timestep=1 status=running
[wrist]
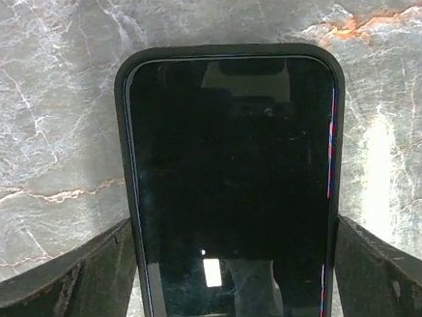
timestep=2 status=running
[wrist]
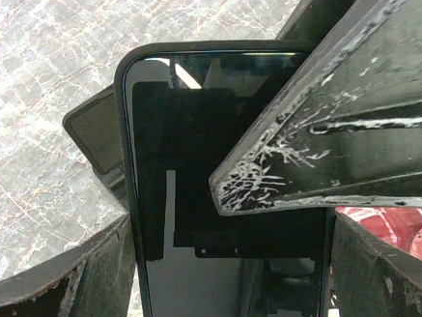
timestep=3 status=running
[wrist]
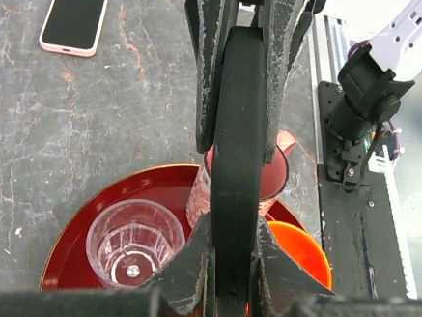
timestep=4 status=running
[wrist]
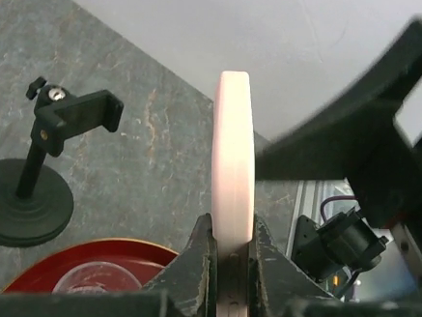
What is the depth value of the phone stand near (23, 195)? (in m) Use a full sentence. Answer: As far as I can tell, the phone stand near (23, 195) is 0.430 m from the camera.
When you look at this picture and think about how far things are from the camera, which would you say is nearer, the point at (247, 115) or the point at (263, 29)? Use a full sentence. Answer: When the point at (247, 115) and the point at (263, 29) are compared by distance to the camera, the closer is the point at (247, 115).
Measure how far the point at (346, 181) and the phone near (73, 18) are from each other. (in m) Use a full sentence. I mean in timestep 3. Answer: Measured in 3D, the distance from the point at (346, 181) to the phone near (73, 18) is 0.474 m.
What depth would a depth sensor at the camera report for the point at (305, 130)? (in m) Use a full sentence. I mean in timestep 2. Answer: The camera is separated from the point at (305, 130) by 0.098 m.
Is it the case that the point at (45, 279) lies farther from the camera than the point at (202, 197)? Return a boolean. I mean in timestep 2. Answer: False
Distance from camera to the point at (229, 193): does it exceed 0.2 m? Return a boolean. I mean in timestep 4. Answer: False
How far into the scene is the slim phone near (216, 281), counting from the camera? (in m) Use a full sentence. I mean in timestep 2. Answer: Seen from the camera, the slim phone near (216, 281) lies at a depth of 0.145 m.
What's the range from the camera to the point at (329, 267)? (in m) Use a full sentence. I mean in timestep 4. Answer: The point at (329, 267) is at a depth of 0.575 m.
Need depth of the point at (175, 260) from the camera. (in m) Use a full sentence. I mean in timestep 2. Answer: The depth at the point at (175, 260) is 0.143 m.
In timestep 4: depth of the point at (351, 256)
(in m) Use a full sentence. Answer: Along the camera's viewing axis, the point at (351, 256) is 0.519 m out.
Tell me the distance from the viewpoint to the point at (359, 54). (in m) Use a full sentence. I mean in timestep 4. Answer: The point at (359, 54) sits 0.698 m from the camera.
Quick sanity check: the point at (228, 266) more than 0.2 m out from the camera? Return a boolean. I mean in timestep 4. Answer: False
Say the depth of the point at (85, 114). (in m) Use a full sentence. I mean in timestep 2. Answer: The depth at the point at (85, 114) is 0.228 m.
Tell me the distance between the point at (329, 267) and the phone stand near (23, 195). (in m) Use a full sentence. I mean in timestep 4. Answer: The Euclidean distance from the point at (329, 267) to the phone stand near (23, 195) measures 0.438 m.
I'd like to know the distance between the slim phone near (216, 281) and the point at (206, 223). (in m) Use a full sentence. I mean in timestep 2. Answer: The vector from the slim phone near (216, 281) to the point at (206, 223) has a length of 0.025 m.
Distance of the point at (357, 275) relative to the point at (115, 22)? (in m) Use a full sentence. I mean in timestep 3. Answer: Taking depth into account, the point at (115, 22) and the point at (357, 275) are 0.521 m apart.
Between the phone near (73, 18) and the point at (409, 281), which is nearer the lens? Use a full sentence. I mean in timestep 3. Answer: Measured from the camera, the closer of the point at (409, 281) and the phone near (73, 18) is the point at (409, 281).
